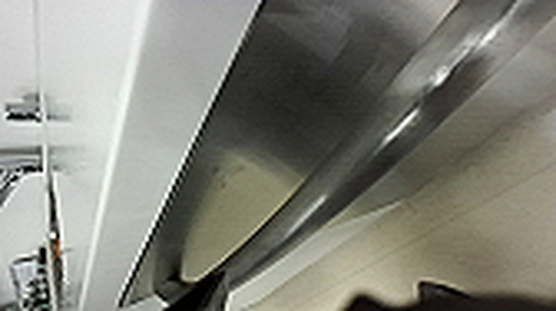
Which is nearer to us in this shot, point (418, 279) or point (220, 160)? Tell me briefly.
Pretty sure it's point (220, 160).
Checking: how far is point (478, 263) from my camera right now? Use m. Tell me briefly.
Somewhere near 0.785 meters.
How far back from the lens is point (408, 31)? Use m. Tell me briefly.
0.176 meters, roughly.
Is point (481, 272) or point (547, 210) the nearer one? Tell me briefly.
Looks like point (547, 210).
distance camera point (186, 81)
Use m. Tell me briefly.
It's roughly 0.144 meters from the lens.
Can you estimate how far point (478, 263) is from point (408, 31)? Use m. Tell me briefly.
The distance is about 0.838 meters.
